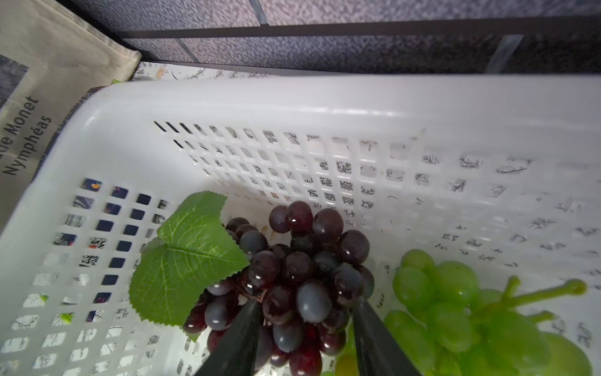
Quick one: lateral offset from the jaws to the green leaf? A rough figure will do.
Best guess: 7 centimeters left.
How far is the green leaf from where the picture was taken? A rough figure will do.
That's 12 centimeters.
